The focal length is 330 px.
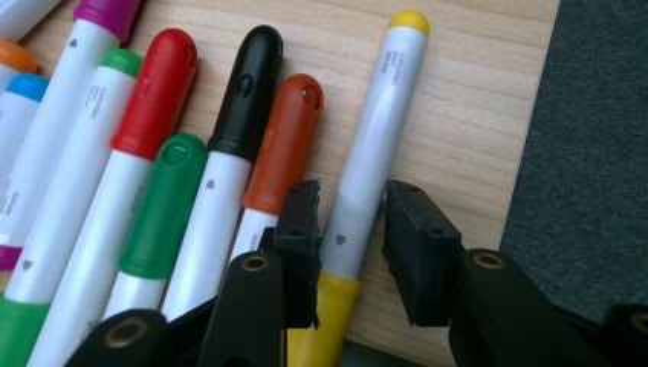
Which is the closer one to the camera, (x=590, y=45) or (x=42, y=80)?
(x=42, y=80)

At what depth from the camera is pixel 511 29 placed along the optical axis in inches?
4.71

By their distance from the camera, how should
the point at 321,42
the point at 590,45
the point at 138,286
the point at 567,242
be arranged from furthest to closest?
the point at 590,45 → the point at 567,242 → the point at 321,42 → the point at 138,286

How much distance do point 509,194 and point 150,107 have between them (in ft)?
0.409

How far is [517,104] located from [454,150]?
0.091ft

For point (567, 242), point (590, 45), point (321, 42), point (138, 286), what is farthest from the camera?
point (590, 45)

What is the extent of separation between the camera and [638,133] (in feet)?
2.403

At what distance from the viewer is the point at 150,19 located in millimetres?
133

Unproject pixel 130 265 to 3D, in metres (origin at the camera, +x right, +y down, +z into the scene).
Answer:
(-0.060, 0.025, 0.102)

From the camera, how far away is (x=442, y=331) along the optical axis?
10.6 centimetres

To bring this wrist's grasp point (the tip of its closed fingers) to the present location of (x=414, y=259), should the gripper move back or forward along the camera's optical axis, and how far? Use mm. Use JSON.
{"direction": "back", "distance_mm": 39}

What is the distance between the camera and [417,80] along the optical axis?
12.0 centimetres

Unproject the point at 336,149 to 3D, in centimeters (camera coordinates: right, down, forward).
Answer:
(0.5, -1.3, 11.8)

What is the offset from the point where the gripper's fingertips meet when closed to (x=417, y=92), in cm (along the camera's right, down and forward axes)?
(2.5, -4.1, 0.7)

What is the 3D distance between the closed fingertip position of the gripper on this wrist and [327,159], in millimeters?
19

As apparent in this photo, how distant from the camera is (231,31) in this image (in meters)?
0.129

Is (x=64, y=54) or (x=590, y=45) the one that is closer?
(x=64, y=54)

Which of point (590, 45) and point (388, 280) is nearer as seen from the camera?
point (388, 280)

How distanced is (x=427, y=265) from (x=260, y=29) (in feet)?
0.294

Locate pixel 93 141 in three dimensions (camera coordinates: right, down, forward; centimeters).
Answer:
(-7.8, -1.5, 11.2)

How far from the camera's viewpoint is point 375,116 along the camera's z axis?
10.6 cm

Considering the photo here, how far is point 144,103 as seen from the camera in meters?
0.111

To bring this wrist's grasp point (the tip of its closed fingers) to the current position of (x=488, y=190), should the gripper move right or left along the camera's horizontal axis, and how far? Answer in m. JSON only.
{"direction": "right", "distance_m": 0.047}

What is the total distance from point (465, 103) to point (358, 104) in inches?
1.48

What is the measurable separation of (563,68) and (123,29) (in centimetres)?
94.2

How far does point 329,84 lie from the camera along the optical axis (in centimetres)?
12.2

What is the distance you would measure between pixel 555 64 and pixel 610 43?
13.6 centimetres
